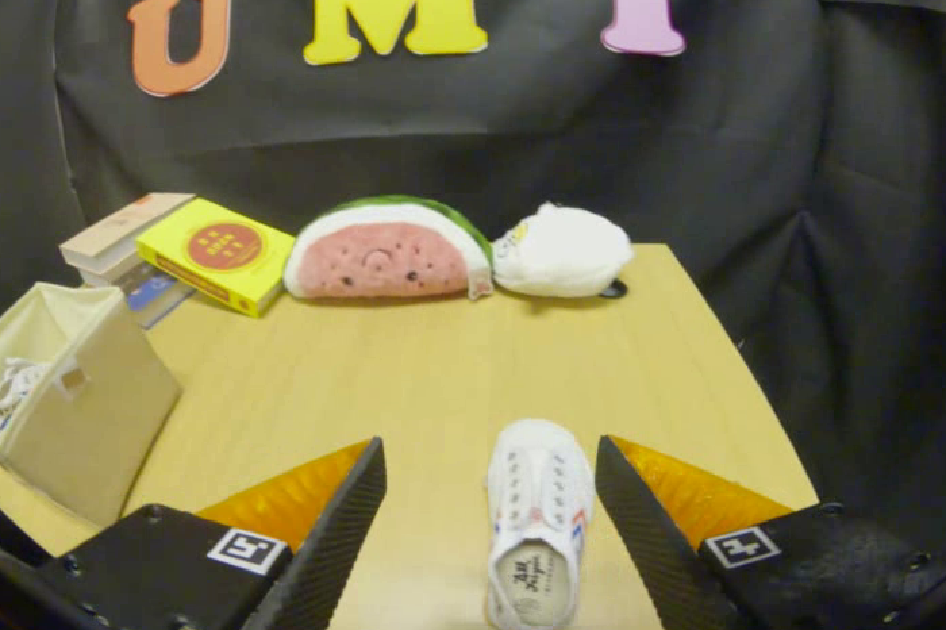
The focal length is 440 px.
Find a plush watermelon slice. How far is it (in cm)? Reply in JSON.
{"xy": [388, 250], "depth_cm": 56.6}
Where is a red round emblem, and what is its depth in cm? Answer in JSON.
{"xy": [215, 254], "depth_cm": 58.1}
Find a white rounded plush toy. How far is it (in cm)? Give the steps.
Position in the image: (561, 250)
Endpoints: (492, 244), (632, 260)
Span in pixels = sqrt((632 - 492)^2 + (260 - 244)^2) = 141 px
Real span ≈ 19.5 cm
Depth = focal length * real span / span in pixels = 440 * 19.5 / 141 = 60.9 cm
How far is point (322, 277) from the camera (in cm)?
57.3
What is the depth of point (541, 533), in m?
0.22
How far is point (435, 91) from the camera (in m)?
0.74
